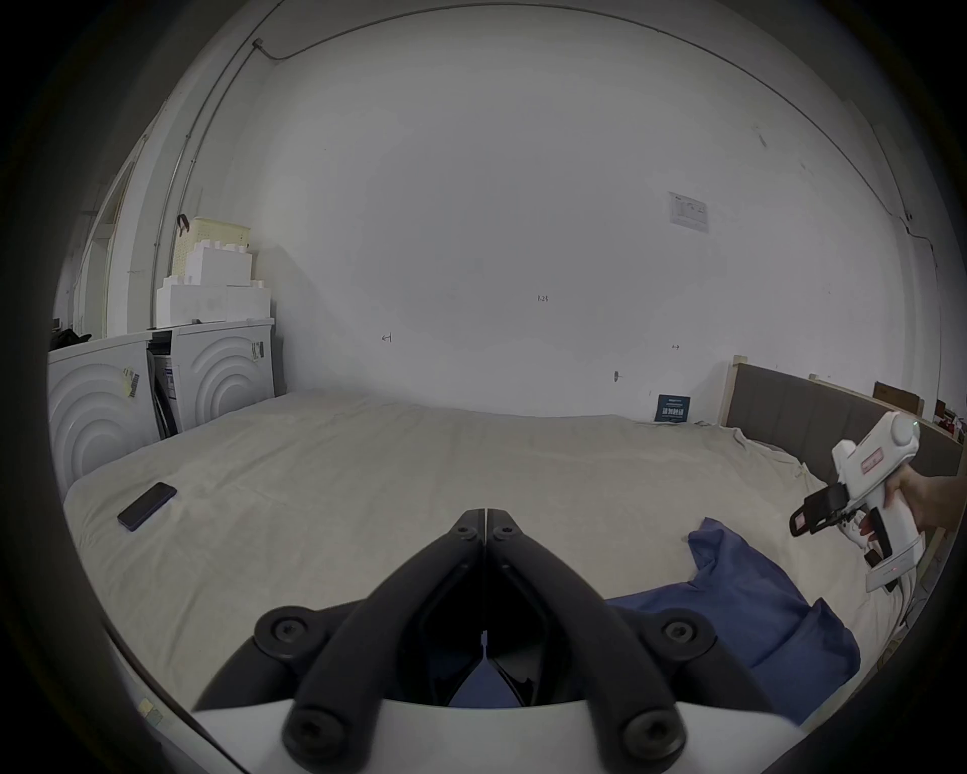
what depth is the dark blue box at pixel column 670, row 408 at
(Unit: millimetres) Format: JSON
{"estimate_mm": 1107}
